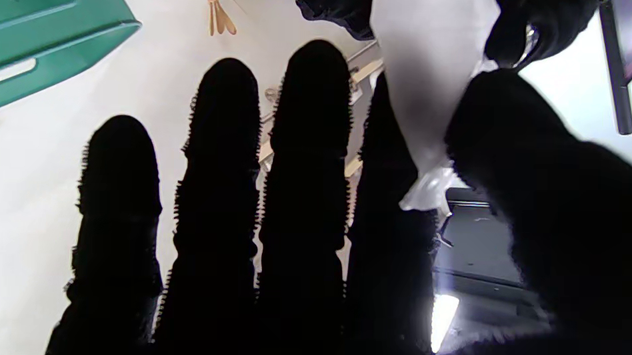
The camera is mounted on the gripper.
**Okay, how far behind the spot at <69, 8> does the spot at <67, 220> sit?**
335mm

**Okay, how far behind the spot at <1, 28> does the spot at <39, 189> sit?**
333mm

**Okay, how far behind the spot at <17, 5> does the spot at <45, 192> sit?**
333mm

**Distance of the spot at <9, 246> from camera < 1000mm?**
yes

